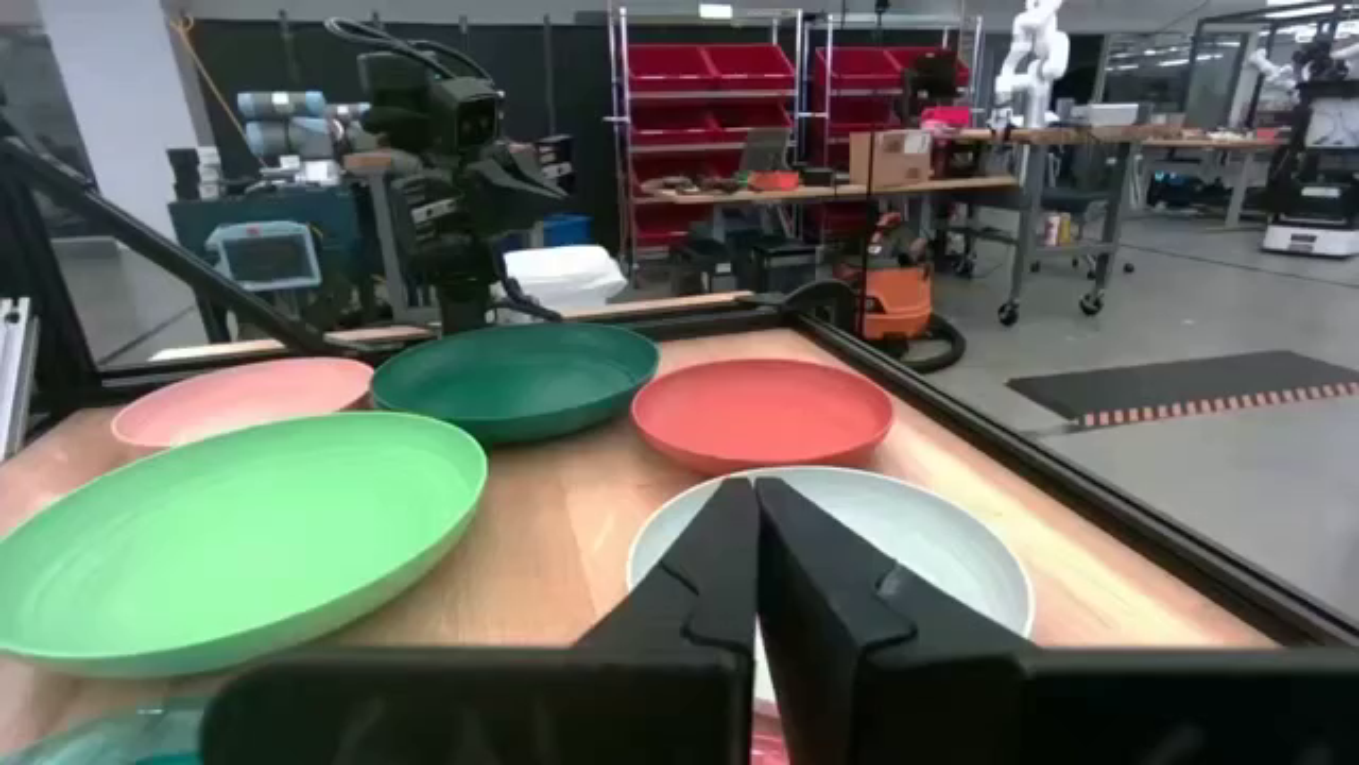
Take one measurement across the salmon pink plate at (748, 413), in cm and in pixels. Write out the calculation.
True span: about 19.0 cm
Edges: (636, 422), (890, 406)
Span in pixels = sqrt((890 - 636)^2 + (422 - 406)^2) = 255 px
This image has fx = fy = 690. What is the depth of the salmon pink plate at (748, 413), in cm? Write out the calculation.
Depth = focal length * true span / span in pixels = 690 * 19.0 / 255 = 51.4 cm
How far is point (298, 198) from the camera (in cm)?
237.6
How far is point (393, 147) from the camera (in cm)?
58.2
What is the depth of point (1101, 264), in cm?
363.5
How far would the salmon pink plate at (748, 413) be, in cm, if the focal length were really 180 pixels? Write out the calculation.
Depth = focal length * true span / span in pixels = 180 * 19.0 / 255 = 13.4 cm
